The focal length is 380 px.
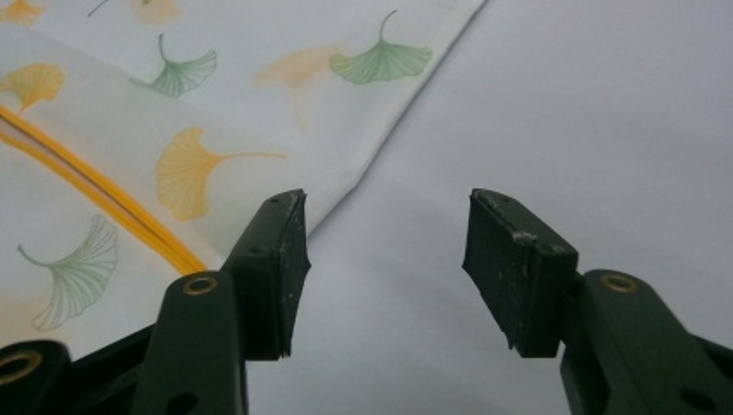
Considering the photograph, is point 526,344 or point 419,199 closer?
point 526,344

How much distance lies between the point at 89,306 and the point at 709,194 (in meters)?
0.268

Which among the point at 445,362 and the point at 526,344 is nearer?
the point at 526,344

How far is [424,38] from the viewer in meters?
0.206

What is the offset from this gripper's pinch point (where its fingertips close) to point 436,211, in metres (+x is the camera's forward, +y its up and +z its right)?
(0.050, 0.004, 0.022)

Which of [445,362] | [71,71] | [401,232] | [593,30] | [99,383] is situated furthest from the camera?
[71,71]

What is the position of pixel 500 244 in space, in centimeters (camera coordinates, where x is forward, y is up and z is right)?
(8.4, -0.8, 3.0)

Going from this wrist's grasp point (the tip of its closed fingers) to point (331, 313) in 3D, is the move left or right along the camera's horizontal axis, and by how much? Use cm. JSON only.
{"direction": "left", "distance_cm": 2.3}

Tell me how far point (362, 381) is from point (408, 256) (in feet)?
0.168

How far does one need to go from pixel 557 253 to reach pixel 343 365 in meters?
0.100

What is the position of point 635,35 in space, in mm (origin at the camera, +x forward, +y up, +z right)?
(183, 84, 132)

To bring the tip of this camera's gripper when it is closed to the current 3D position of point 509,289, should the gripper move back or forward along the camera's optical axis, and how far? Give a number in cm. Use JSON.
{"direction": "back", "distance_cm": 3.2}

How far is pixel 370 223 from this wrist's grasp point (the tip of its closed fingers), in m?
0.054

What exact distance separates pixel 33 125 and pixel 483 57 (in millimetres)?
271

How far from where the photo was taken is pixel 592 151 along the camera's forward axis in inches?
6.37

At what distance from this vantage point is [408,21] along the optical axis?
21.4 cm

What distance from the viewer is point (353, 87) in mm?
200

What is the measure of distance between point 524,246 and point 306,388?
105mm

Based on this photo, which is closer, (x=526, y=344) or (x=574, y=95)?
(x=526, y=344)

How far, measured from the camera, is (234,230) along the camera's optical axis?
6.88 inches

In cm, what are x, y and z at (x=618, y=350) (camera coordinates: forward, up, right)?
(5.4, -2.1, 3.6)

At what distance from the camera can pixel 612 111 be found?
16.8 cm

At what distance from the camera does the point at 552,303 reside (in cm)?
7.2

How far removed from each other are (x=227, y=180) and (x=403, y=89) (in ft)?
0.332

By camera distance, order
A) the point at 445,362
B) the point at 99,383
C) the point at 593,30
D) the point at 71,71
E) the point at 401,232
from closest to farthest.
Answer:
the point at 99,383, the point at 445,362, the point at 401,232, the point at 593,30, the point at 71,71

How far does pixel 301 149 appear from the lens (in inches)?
7.43

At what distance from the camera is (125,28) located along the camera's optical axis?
0.260m
